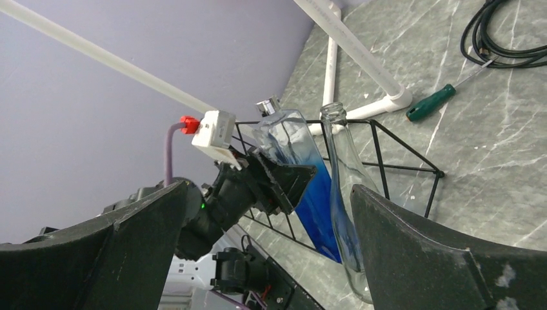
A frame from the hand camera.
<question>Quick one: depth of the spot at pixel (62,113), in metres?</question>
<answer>Its depth is about 0.600 m.</answer>
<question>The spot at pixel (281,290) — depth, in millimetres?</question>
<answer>About 604 mm.</answer>
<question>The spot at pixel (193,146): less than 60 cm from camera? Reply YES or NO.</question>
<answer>NO</answer>
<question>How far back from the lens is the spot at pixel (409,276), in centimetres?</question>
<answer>I'd say 8.2 cm.</answer>
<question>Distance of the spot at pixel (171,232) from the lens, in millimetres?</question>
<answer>The depth is 128 mm.</answer>
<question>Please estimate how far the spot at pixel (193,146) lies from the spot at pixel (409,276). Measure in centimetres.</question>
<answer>It comes to 75.3 cm.</answer>
